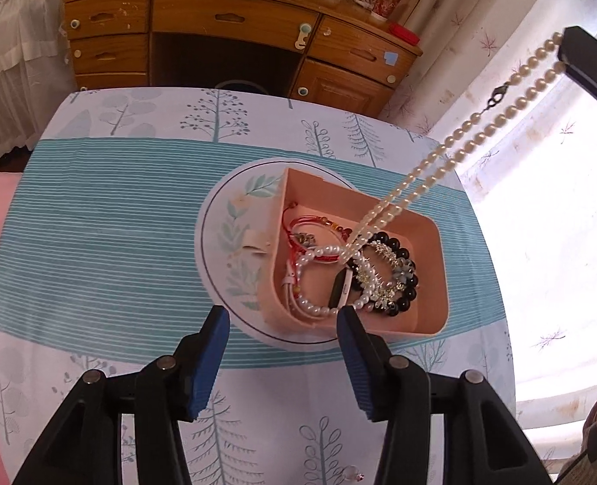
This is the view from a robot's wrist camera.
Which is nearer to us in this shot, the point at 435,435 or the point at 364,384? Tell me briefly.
The closer one is the point at 364,384.
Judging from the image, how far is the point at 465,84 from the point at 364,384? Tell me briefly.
Around 737 mm.
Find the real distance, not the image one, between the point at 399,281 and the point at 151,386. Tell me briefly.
243 mm or so.
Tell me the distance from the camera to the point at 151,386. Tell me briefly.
It's 63 mm away.
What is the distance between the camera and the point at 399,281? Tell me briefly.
256 mm or so.
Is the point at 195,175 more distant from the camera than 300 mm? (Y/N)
N
